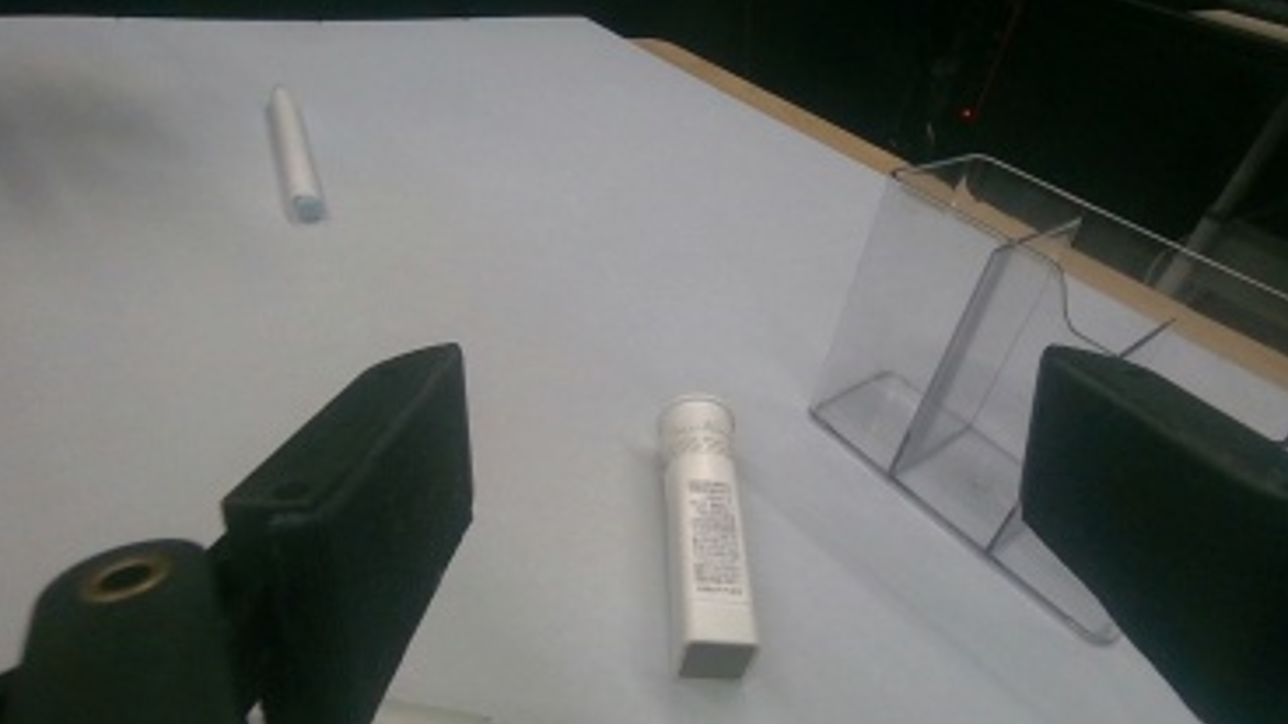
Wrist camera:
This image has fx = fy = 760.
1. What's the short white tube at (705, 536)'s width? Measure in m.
From the image, the width of the short white tube at (705, 536) is estimated at 0.021 m.
